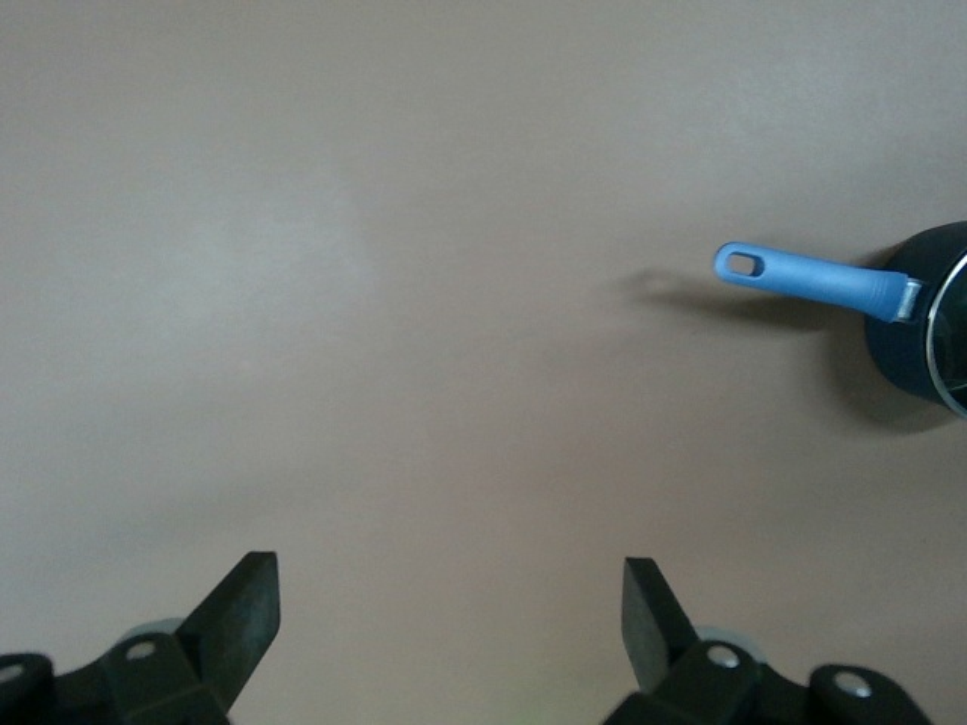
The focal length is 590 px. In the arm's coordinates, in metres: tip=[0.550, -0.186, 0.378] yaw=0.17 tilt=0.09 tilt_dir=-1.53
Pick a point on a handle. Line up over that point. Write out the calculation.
Handle: pixel (816, 280)
Going straight down, the gripper lands at: (481, 364)
Offset right in the image ≈ 0.249 m
Offset up in the image ≈ 0.075 m
Image right, in the arm's axes = (cos(yaw), sin(yaw)) = (cos(0.17), sin(0.17)) = (0.986, 0.169)
Image up, in the arm's axes = (-sin(yaw), cos(yaw)) = (-0.169, 0.986)
Move = offset right * image right + offset up * image up = 0.249 * (0.986, 0.169) + 0.075 * (-0.169, 0.986) = (0.233, 0.116) m
Goal = tip + move = (0.550, -0.186) + (0.233, 0.116) = (0.783, -0.070) m
Distance to move = sqrt(0.233^2 + 0.116^2) = 0.260 m
Lined up before the move (within 0.02 m)? 0.260 >= 0.02, so no
